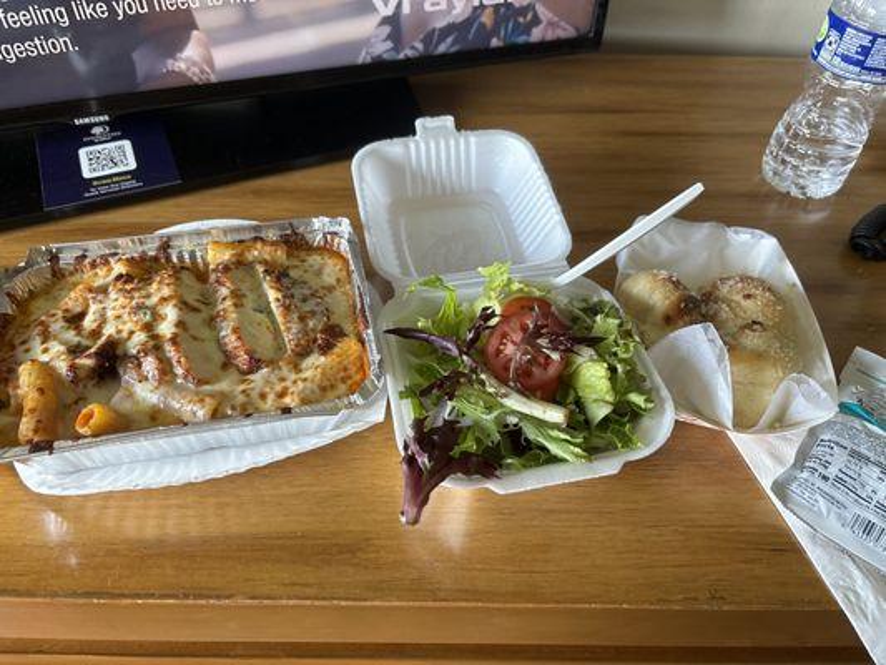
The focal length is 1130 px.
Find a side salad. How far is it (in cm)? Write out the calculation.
Location: (516, 383)
Edge pixels: (413, 413), (639, 343)
Apparent span = sqrt((639 - 413)**2 + (413 - 343)**2) = 237 px
Actual span ~ 12.2 cm
Distance from the camera = focal length * actual span / apparent span = 1130 * 12.2 / 237 = 58.2 cm
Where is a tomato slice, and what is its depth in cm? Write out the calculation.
Location: (532, 358)
Edge pixels: (516, 298), (534, 396)
Apparent span = sqrt((534 - 516)**2 + (396 - 298)**2) = 100 px
Actual span ~ 5.2 cm
Distance from the camera = focal length * actual span / apparent span = 1130 * 5.2 / 100 = 58.8 cm
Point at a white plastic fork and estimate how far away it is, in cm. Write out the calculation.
Location: (629, 236)
Edge pixels: (554, 286), (703, 187)
Apparent span = sqrt((703 - 554)**2 + (286 - 187)**2) = 179 px
Actual span ~ 9.9 cm
Distance from the camera = focal length * actual span / apparent span = 1130 * 9.9 / 179 = 62.5 cm
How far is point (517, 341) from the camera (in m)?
0.58
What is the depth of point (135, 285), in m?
0.63
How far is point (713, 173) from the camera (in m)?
0.78
